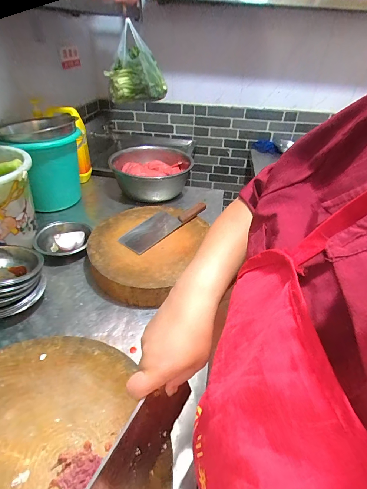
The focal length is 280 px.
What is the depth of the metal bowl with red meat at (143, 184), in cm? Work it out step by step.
Edge pixels: (108, 165), (193, 165)
Physical span ~ 35.7 cm
Span in pixels = 193 - 108 = 85 px
Depth = focal length * physical span / span in pixels = 280 * 35.7 / 85 = 117.6 cm
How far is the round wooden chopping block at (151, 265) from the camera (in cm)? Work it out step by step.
Edge pixels: (87, 242), (202, 241)
Physical span ~ 33.7 cm
Span in pixels = sqrt((202 - 87)**2 + (242 - 241)**2) = 115 px
Depth = focal length * physical span / span in pixels = 280 * 33.7 / 115 = 82.1 cm
